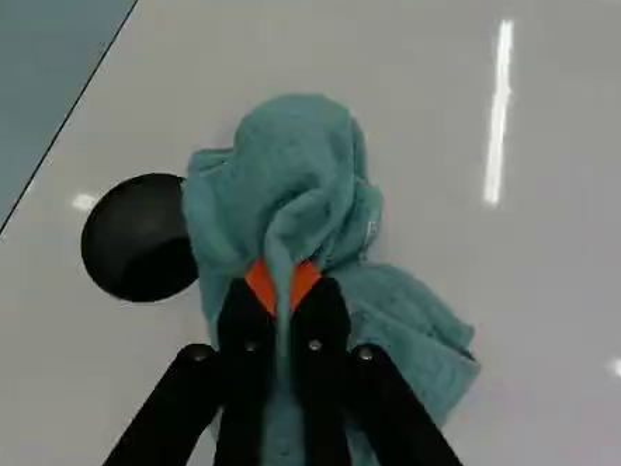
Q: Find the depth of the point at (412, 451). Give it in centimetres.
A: It's roughly 9.9 cm from the lens.
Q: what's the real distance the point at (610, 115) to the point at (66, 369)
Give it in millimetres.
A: They're about 452 mm apart.
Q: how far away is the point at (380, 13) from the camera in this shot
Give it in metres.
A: I'd estimate 0.307 m.
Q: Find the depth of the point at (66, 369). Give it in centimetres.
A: Approximately 18.9 cm.
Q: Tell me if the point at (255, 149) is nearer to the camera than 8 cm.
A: no
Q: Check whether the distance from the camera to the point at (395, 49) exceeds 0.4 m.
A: no
